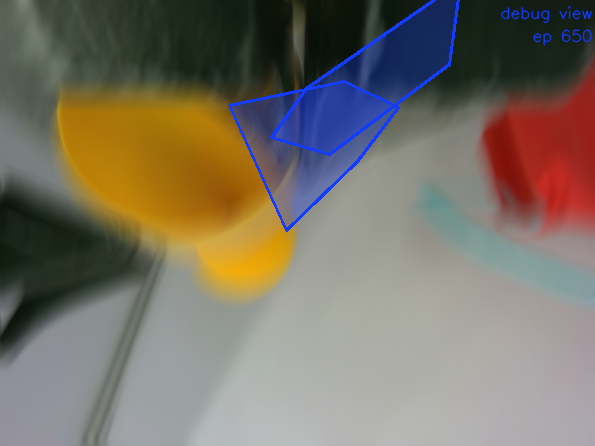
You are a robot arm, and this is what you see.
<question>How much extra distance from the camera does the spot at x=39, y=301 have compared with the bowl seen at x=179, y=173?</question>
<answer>Depth-wise, the spot at x=39, y=301 exceeds the bowl seen at x=179, y=173 by 3.5 inches.</answer>
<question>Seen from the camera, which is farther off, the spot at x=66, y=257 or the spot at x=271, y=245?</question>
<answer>Of the spot at x=66, y=257 and the spot at x=271, y=245, the one with the larger depth is the spot at x=271, y=245.</answer>
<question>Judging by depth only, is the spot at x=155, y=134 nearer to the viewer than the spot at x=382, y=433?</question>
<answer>yep</answer>
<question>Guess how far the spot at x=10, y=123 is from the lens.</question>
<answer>The spot at x=10, y=123 appears at a camera distance of 28.9 inches.</answer>
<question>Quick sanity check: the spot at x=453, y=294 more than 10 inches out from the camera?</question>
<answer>yep</answer>
